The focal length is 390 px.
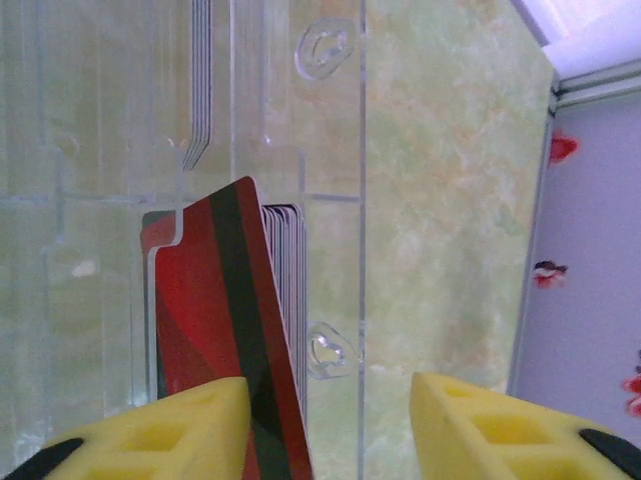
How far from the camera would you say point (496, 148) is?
0.371 m

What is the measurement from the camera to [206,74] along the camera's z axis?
0.185 meters

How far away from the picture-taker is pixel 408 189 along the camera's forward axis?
28.5 centimetres

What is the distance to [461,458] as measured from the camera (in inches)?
2.40

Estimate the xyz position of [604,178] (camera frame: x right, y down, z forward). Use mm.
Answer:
(352, -78, 482)

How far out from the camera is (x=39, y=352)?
5.74 inches

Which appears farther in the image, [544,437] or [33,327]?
[33,327]

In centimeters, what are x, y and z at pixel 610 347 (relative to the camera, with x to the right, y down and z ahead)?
(32.3, 12.0, 43.4)

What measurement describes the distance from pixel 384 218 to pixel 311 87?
9.8 centimetres

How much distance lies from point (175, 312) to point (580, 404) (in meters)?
0.497

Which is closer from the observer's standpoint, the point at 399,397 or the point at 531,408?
the point at 531,408

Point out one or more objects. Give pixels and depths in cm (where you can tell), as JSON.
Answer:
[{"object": "red credit card", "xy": [210, 301], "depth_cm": 10.1}, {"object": "clear stand", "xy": [326, 50]}]

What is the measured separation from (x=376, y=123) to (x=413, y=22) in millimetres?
90

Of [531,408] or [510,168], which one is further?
[510,168]

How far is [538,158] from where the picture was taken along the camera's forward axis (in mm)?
434

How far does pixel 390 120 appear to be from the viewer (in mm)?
271

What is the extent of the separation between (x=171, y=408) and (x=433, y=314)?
26.5cm

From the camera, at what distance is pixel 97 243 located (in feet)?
0.517
